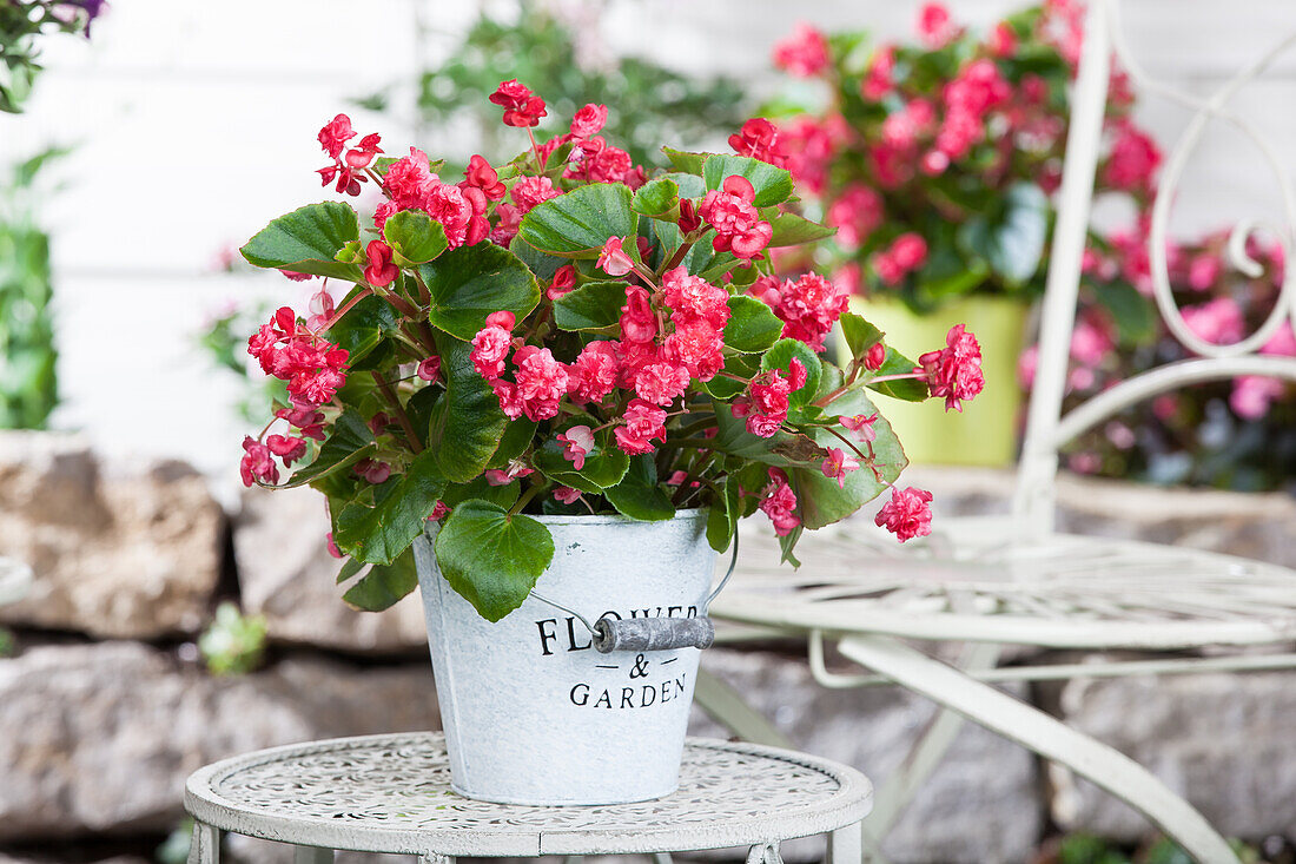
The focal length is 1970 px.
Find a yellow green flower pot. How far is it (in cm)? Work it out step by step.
Position in the image: (977, 414)
Opposite edges: (938, 310), (977, 465)
Size in the image = sqrt((977 - 938)^2 + (465 - 310)^2) = 160 px
Physical size: about 17.5 cm
Distance = focal length * physical size / size in the image = 1970 * 17.5 / 160 = 215.5 cm
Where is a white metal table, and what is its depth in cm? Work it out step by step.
Position in the image: (464, 826)
Opposite edges: (184, 800), (868, 806)
Size in the image = sqrt((868 - 184)^2 + (806 - 800)^2) = 684 px
Physical size: about 36.4 cm
Distance = focal length * physical size / size in the image = 1970 * 36.4 / 684 = 104.8 cm
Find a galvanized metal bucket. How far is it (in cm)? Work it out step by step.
Position in the image: (557, 668)
Opposite edges: (475, 796), (692, 510)
Size in the image = sqrt((692 - 475)^2 + (796 - 510)^2) = 359 px
Physical size: about 19.4 cm
Distance = focal length * physical size / size in the image = 1970 * 19.4 / 359 = 106.5 cm
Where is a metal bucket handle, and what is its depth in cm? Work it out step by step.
Position in the image: (653, 626)
Opposite edges: (592, 635), (726, 584)
Size in the image = sqrt((726 - 592)^2 + (635 - 584)^2) = 143 px
Physical size: about 7.7 cm
Distance = focal length * physical size / size in the image = 1970 * 7.7 / 143 = 106.1 cm
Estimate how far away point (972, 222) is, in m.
2.081
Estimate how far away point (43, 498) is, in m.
1.976
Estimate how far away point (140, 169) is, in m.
2.301
